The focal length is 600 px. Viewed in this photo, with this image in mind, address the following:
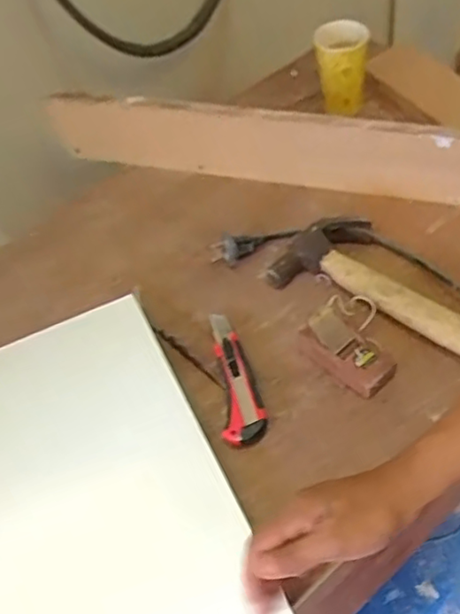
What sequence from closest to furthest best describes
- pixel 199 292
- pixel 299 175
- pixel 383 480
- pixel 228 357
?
pixel 383 480
pixel 228 357
pixel 199 292
pixel 299 175

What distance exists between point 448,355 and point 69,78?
2.440 ft

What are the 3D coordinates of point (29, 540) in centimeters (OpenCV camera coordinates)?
(-22.0, 25.7, 64.8)

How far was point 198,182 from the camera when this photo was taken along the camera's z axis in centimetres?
90.1

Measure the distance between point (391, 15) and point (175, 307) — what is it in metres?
0.915

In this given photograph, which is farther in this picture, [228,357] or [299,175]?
[299,175]

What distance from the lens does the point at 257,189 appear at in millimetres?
883

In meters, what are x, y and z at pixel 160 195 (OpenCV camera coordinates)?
(-0.086, -0.133, 0.891)

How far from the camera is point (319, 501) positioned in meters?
0.402

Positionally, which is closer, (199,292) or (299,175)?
(199,292)

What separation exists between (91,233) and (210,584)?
465 millimetres

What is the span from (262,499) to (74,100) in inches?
23.47

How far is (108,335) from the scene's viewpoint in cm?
71.9

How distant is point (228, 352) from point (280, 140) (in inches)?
11.48

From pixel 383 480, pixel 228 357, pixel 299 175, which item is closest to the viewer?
pixel 383 480

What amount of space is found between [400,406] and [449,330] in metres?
0.099

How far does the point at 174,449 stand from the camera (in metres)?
0.696

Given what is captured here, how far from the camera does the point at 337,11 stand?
4.130ft

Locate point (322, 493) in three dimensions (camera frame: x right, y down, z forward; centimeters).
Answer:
(6.5, 13.2, 40.6)

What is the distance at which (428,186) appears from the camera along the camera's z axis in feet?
2.513

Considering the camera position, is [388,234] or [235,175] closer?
[388,234]

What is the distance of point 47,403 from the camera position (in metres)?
0.687

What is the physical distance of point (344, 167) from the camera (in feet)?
2.625
